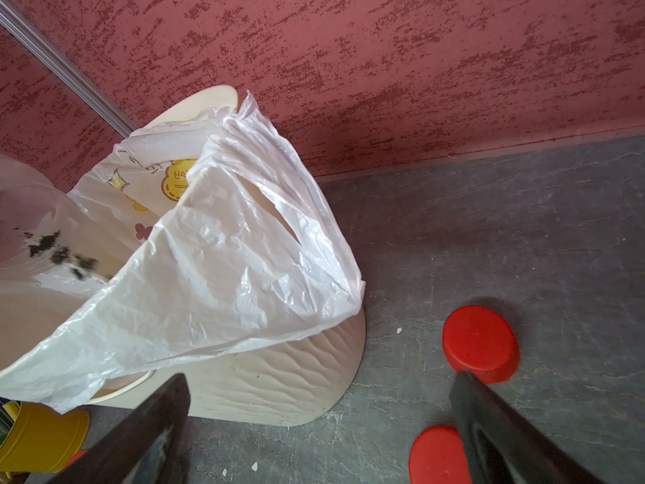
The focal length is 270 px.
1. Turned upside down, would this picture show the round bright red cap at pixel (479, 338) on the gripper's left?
Yes.
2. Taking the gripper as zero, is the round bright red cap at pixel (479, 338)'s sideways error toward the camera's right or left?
Right.
